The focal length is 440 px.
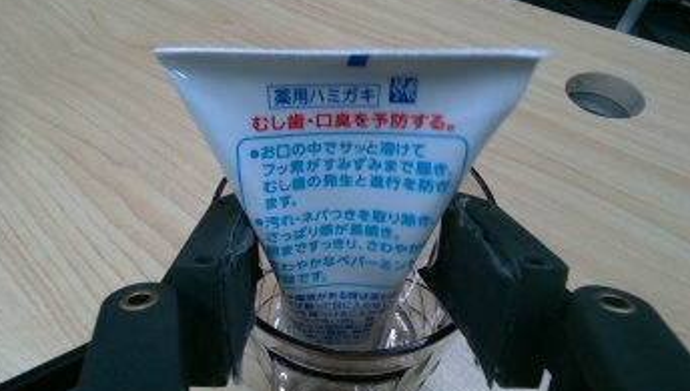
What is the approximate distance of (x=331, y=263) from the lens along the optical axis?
73 millimetres

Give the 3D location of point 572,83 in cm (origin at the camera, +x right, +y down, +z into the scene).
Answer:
(16.2, -8.0, 32.5)

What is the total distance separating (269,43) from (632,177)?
265 millimetres

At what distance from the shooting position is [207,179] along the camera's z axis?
0.256m

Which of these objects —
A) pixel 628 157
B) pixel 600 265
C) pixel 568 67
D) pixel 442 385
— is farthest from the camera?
pixel 568 67

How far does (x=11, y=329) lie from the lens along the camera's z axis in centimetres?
19.3

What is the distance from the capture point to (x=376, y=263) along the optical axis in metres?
0.073

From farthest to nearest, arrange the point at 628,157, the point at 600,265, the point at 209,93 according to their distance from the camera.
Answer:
the point at 628,157 → the point at 600,265 → the point at 209,93

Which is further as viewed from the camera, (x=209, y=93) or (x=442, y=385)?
(x=442, y=385)

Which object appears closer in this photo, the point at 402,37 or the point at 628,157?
the point at 628,157

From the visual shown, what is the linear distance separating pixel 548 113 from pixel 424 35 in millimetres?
118

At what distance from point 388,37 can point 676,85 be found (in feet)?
0.668

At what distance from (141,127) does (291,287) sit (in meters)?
0.252

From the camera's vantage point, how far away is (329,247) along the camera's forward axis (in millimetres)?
72

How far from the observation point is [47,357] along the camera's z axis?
185mm

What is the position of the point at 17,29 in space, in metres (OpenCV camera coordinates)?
(-0.284, -0.145, 0.361)

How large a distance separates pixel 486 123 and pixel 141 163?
24.8cm

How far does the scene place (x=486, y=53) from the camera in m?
0.057

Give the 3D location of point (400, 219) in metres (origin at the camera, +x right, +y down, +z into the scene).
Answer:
(0.008, 0.004, 0.069)

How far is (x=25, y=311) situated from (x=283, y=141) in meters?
0.210

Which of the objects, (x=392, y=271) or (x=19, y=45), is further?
(x=19, y=45)

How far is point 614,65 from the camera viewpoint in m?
0.332

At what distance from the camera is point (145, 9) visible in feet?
1.251
